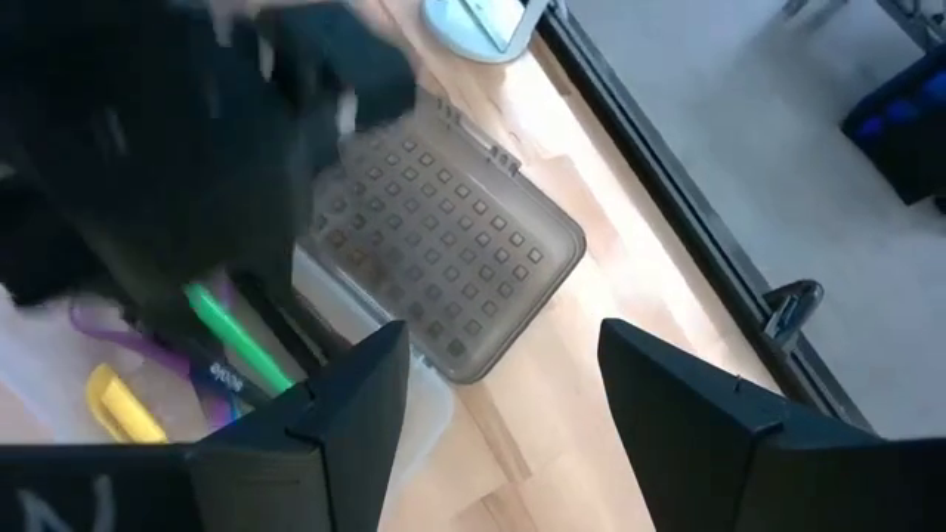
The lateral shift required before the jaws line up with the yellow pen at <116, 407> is 18.1 centimetres left.
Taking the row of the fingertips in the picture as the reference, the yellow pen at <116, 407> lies below it.
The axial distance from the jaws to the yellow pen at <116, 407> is 9.4 centimetres.
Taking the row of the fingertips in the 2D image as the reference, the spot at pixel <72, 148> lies above it.
